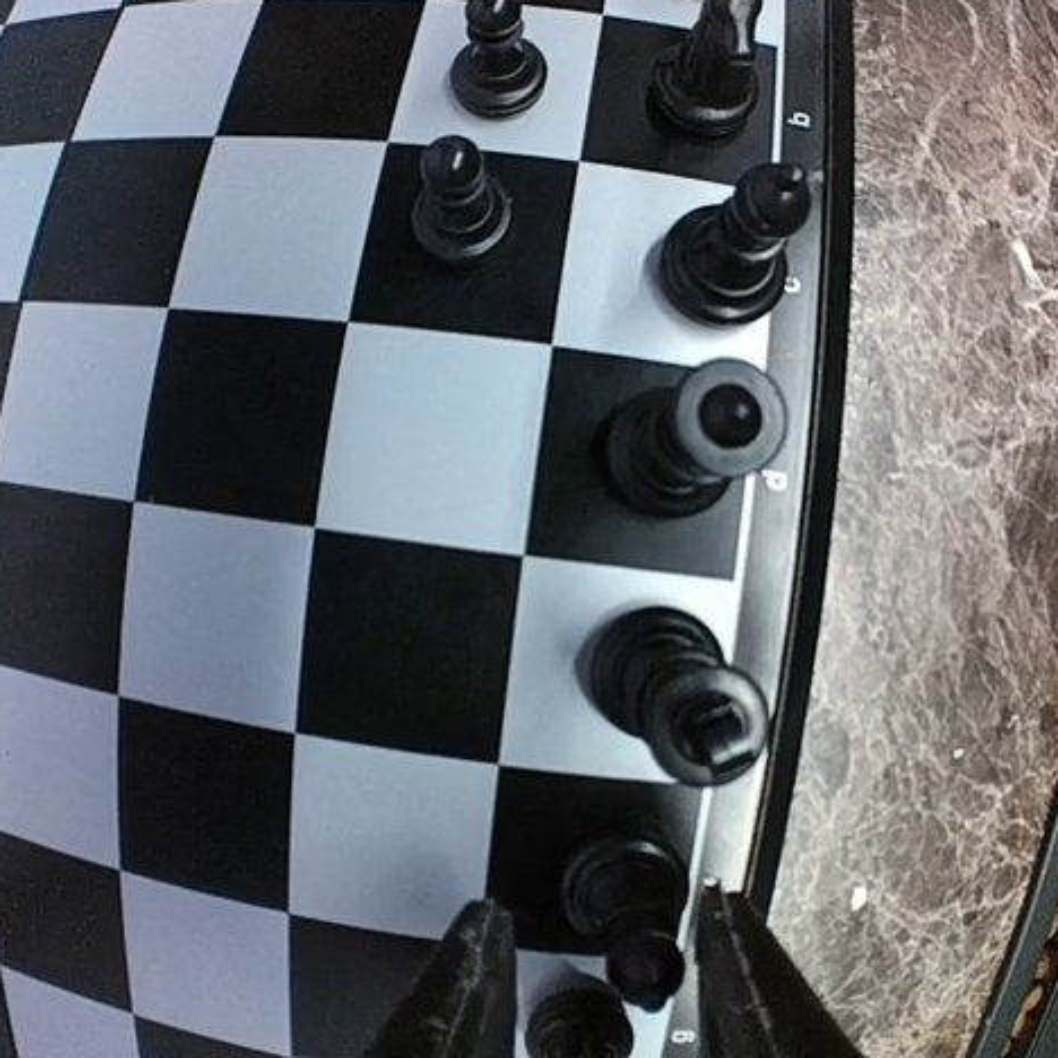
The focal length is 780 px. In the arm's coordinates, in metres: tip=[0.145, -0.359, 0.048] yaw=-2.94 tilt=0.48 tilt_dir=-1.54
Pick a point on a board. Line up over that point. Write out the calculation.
Board: at (258, 543)
Spot straight below the gripper: (608, 930)
Gap right in the picture ~ -0.050 m
Gap up in the picture ~ 0.052 m
Picture right, in the arm's axes = (cos(yaw), sin(yaw)) = (cos(-2.94), sin(-2.94)) = (-0.980, -0.200)
Picture up, in the arm's axes = (-sin(yaw), cos(yaw)) = (0.200, -0.980)
Move = gap right * picture right + gap up * picture up = -0.050 * (-0.980, -0.200) + 0.052 * (0.200, -0.980) = (0.059, -0.041) m
Goal = tip + move = (0.145, -0.359) + (0.059, -0.041) = (0.204, -0.400) m
Distance to move = sqrt(0.059**2 + (-0.041)**2) = 0.072 m
Lined up already (within 0.02 m)? 0.072 >= 0.02, so no
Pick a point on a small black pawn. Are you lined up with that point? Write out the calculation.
Small black pawn: at (464, 209)
Spot straight below the gripper: (608, 930)
Gap right in the picture ~ -0.018 m
Gap up in the picture ~ 0.099 m
Picture right, in the arm's axes = (cos(yaw), sin(yaw)) = (cos(-2.94), sin(-2.94)) = (-0.980, -0.200)
Picture up, in the arm's axes = (-sin(yaw), cos(yaw)) = (0.200, -0.980)
Move = gap right * picture right + gap up * picture up = -0.018 * (-0.980, -0.200) + 0.099 * (0.200, -0.980) = (0.037, -0.093) m
Goal = tip + move = (0.145, -0.359) + (0.037, -0.093) = (0.182, -0.452) m
Distance to move = sqrt(0.037**2 + (-0.093)**2) = 0.100 m
Lined up (within 0.02 m)? 0.100 >= 0.02, so no
